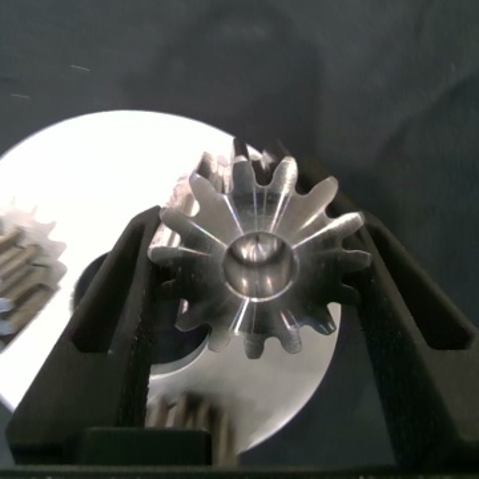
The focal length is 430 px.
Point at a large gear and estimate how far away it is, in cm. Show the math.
Pixel: (260, 261)
Opposite edges: (164, 290), (363, 222)
Size in the image = sqrt((363 - 164)^2 + (290 - 222)^2) = 210 px
Real size: about 4.7 cm
Depth = focal length * real size / size in the image = 430 * 4.7 / 210 = 9.6 cm
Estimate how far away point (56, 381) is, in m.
0.071
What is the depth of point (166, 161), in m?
0.138
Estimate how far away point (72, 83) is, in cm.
14.0
